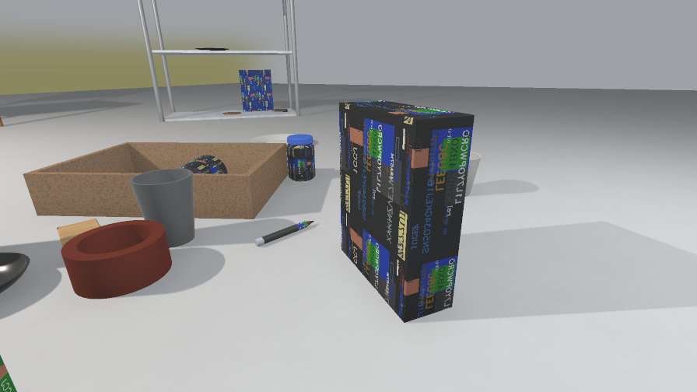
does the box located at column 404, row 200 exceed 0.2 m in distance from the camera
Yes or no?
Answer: Yes
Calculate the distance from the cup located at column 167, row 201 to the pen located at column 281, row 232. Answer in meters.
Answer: 0.157 m
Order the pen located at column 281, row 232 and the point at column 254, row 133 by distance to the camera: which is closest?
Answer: The pen located at column 281, row 232
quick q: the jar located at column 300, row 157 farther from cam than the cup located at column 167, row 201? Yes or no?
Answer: Yes
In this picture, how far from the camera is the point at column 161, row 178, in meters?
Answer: 0.508 m
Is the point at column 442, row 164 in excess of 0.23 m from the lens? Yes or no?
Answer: Yes
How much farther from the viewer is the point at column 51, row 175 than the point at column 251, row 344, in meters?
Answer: 0.255 m
